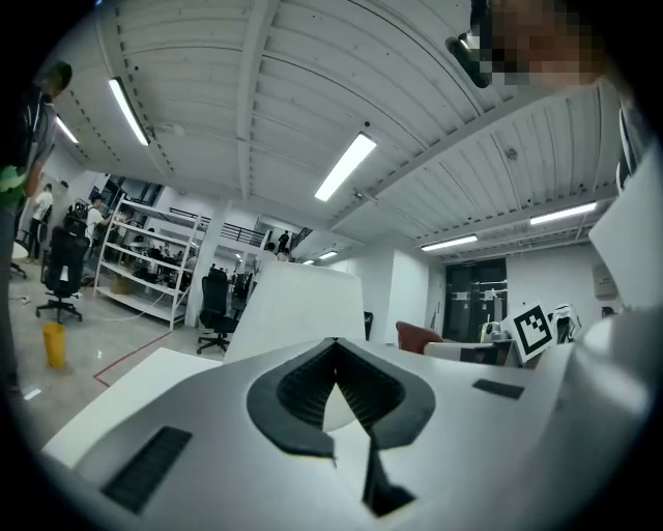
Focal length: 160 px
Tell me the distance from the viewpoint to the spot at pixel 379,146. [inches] The spot at pixel 379,146 sits about 63.9 inches away.
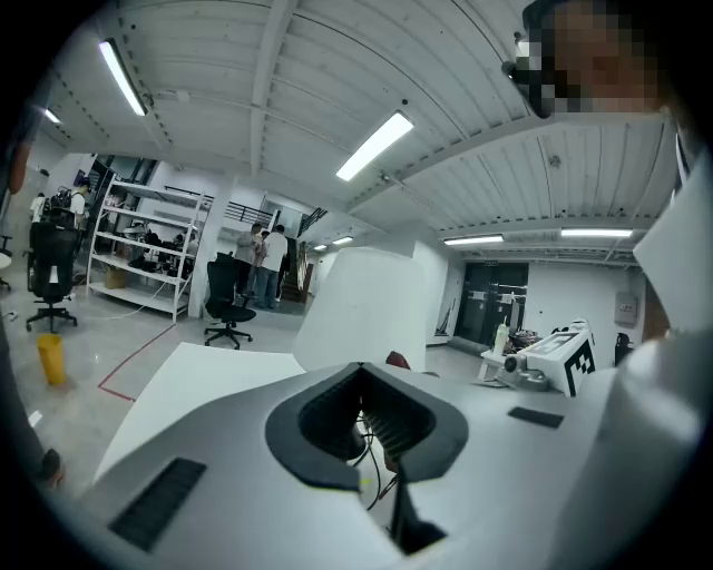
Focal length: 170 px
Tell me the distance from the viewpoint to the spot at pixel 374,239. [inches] The spot at pixel 374,239 sits about 180.6 inches away.
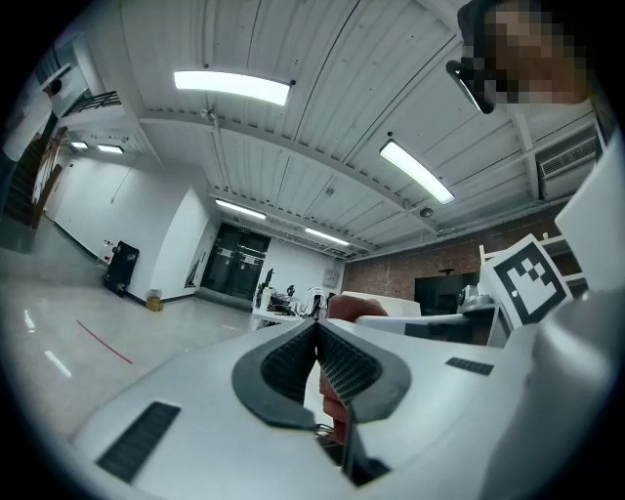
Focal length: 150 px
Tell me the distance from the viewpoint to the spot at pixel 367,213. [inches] The spot at pixel 367,213 sits about 119.0 inches away.
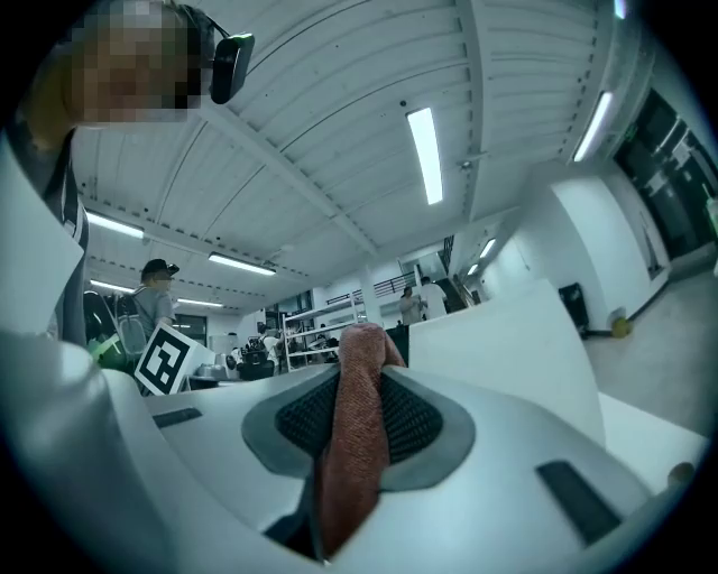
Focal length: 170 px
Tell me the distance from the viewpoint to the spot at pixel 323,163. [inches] The spot at pixel 323,163 sits about 64.6 inches away.
